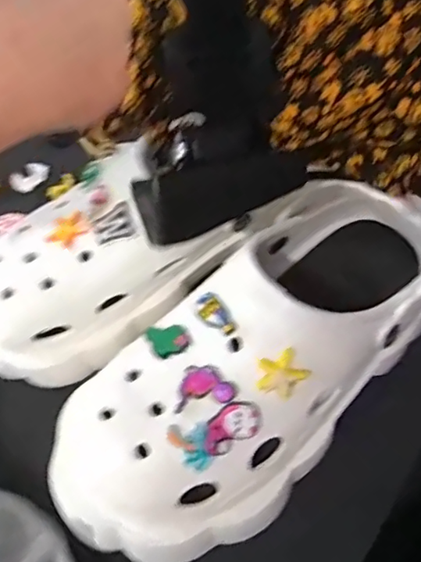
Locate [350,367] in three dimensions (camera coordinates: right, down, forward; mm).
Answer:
(77, 47, 304)

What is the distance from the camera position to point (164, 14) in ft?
0.57

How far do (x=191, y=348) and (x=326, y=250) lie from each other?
121 millimetres

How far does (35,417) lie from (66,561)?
0.292 ft

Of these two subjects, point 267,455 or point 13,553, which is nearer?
point 267,455

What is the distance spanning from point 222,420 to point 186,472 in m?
0.03

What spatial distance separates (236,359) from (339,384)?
0.203 ft

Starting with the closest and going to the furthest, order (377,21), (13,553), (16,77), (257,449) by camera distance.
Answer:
1. (16,77)
2. (377,21)
3. (257,449)
4. (13,553)

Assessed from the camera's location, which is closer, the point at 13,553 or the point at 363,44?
the point at 363,44

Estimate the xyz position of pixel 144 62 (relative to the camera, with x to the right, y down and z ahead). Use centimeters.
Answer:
(-2.1, -6.9, 17.2)

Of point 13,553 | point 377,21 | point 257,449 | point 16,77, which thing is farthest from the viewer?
point 13,553

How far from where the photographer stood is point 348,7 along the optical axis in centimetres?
18.4

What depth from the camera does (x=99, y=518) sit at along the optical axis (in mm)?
289

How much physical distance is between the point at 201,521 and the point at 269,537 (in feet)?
0.23

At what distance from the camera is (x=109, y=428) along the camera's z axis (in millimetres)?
286

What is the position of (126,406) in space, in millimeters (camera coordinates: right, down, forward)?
(-42, 63, 288)

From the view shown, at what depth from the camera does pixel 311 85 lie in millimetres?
198

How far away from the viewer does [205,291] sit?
0.30 metres

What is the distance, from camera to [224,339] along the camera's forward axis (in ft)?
0.95

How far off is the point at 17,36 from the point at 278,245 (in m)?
0.21

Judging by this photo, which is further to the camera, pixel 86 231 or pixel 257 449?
pixel 86 231

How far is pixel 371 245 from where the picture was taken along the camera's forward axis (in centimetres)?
35.9

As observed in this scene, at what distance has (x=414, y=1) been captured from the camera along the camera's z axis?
0.19 metres
